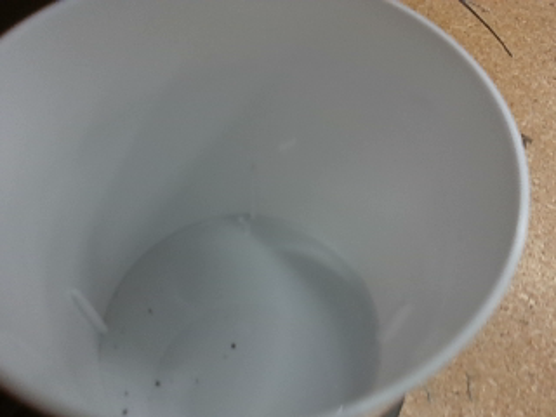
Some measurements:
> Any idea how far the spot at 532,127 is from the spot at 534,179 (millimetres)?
28 mm
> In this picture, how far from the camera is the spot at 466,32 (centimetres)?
25.3 cm
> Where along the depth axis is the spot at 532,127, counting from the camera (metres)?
0.222 m
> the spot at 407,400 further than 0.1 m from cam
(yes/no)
yes
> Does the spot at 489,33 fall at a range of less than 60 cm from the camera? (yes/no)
yes
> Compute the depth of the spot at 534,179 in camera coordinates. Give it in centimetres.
20.7 cm
